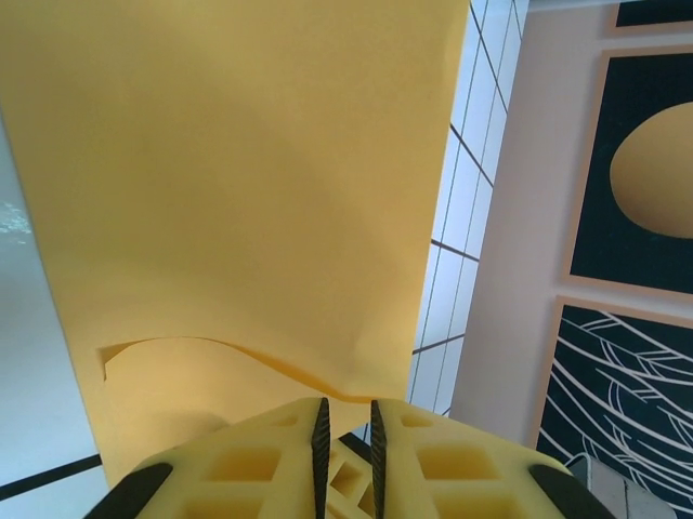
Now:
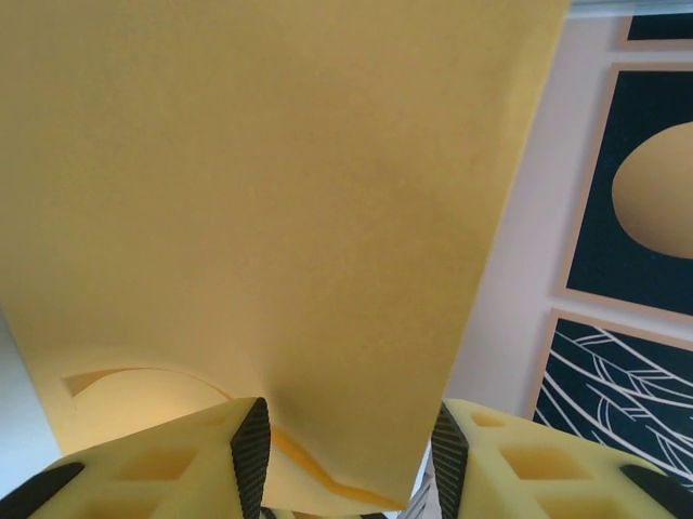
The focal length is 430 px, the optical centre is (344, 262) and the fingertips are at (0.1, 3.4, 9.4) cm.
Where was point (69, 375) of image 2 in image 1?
[104, 346]
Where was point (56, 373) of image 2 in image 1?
[92, 344]
